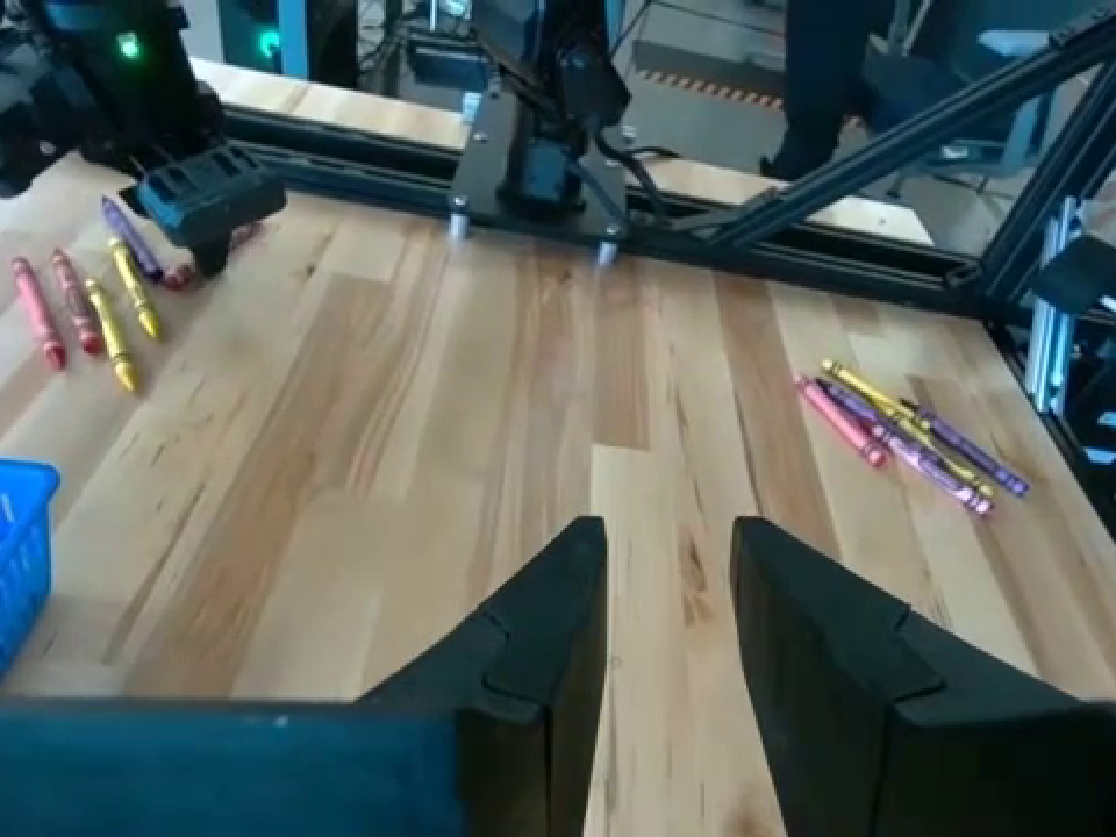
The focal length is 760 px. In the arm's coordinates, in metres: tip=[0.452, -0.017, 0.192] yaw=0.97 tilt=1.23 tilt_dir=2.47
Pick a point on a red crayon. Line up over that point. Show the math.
Red crayon: pixel (29, 287)
Going straight down, the gripper lands: below the picture
Error right in the picture ≈ -0.292 m
Error up in the picture ≈ 0.276 m
Picture right, in the arm's axes = (cos(yaw), sin(yaw)) = (cos(0.97), sin(0.97)) = (0.565, 0.825)
Picture up, in the arm's axes = (-sin(yaw), cos(yaw)) = (-0.825, 0.565)
Move = error right × picture right + error up × picture up = -0.292 × (0.565, 0.825) + 0.276 × (-0.825, 0.565) = (-0.393, -0.085) m
Target = tip + move = (0.452, -0.017) + (-0.393, -0.085) = (0.059, -0.102) m
Distance to move = √((-0.393)² + (-0.085)²) = 0.402 m
Lined up before moving (within 0.02 m)? 0.402 ≥ 0.02, so no
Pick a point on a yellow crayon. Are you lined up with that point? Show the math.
Yellow crayon: pixel (147, 315)
Going straight down, the gripper lands: below the picture
Error right in the picture ≈ -0.230 m
Error up in the picture ≈ 0.269 m
Picture right, in the arm's axes = (cos(yaw), sin(yaw)) = (cos(0.97), sin(0.97)) = (0.565, 0.825)
Picture up, in the arm's axes = (-sin(yaw), cos(yaw)) = (-0.825, 0.565)
Move = error right × picture right + error up × picture up = -0.230 × (0.565, 0.825) + 0.269 × (-0.825, 0.565) = (-0.352, -0.038) m
Target = tip + move = (0.452, -0.017) + (-0.352, -0.038) = (0.100, -0.055) m
Distance to move = √((-0.352)² + (-0.038)²) = 0.354 m
Lined up (within 0.02 m)? 0.354 ≥ 0.02, so no
